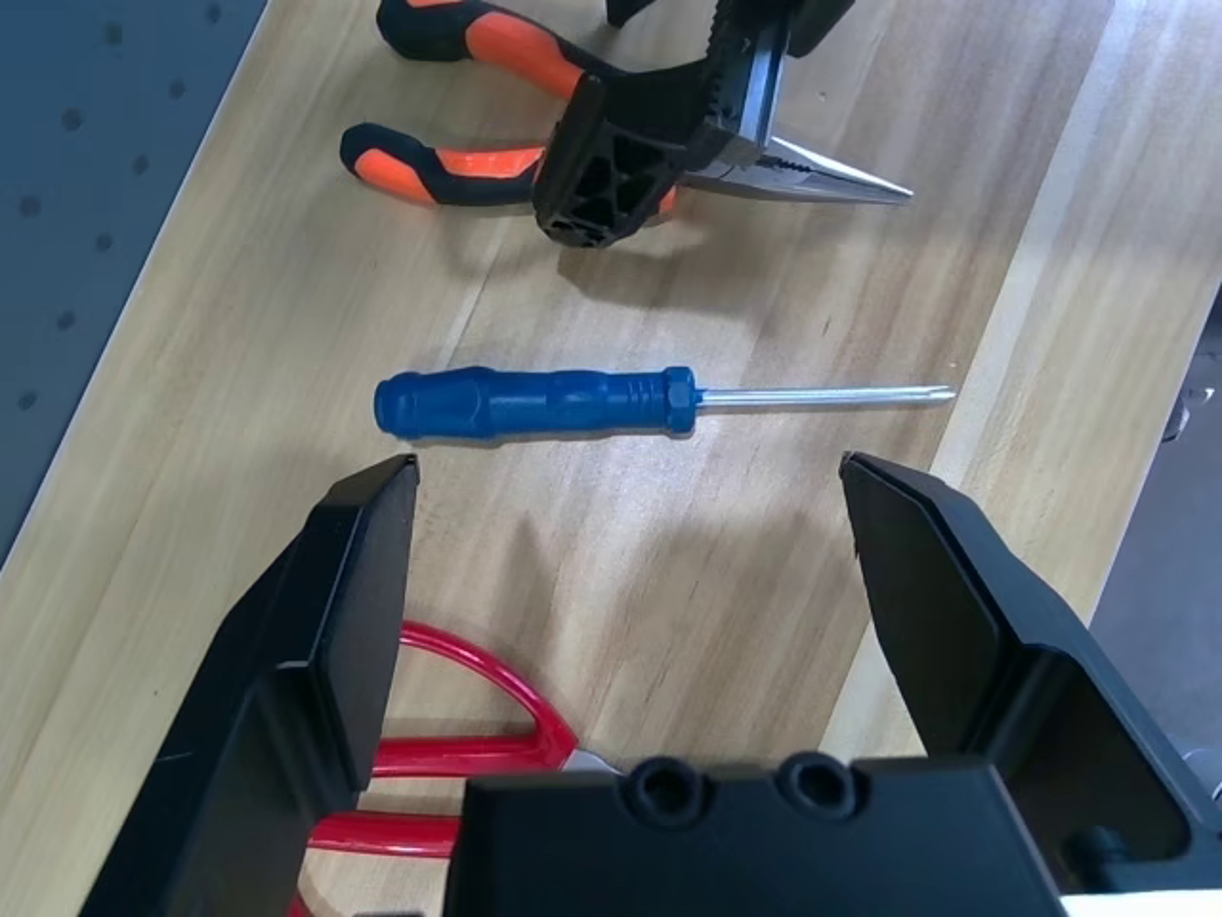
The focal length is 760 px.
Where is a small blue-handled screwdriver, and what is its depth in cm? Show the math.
Position in the image: (543, 405)
Opposite edges: (373, 405), (888, 405)
Apparent size = 888 - 373 = 515 px
True size ~ 14.2 cm
Distance from the camera = focal length * true size / apparent size = 760 * 14.2 / 515 = 21.0 cm
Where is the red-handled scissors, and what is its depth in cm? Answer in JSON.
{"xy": [464, 755], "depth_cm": 20.8}
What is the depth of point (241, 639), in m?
0.08
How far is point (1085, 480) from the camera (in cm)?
19.4
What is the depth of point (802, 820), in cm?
5.9
